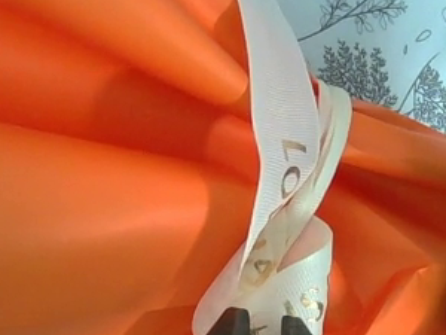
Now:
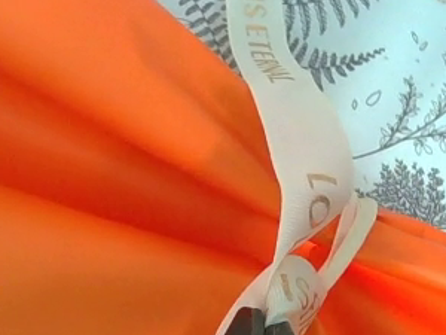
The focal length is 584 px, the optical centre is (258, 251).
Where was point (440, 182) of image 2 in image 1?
[383, 63]
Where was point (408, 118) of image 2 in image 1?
out of view
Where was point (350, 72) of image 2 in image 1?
out of view
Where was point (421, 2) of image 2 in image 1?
out of view
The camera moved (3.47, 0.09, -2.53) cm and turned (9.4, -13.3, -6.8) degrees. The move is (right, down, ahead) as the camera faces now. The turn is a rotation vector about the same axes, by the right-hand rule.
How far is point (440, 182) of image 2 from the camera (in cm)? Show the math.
Same point in image 1: (383, 63)
Lens distortion: small
Corrected for the turn = (383, 63) rotated by (-9.4, 13.3, 6.8) degrees = (545, 178)
Parallax in x = 545 - 440 = 105 px
Pixels from centre = 545 - 258 = 287 px
Depth = (focal length * move right - pixels from centre * move ahead) / parallax = (584 * 3.47 - 287 * (-2.53)) / 105 = (2026.48 - (-726.11)) / 105 = 2752.59 / 105 = 26.2 cm
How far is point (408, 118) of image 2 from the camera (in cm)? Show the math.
Same point in image 1: out of view, so can't triangulate
Depth: about 26.0 cm
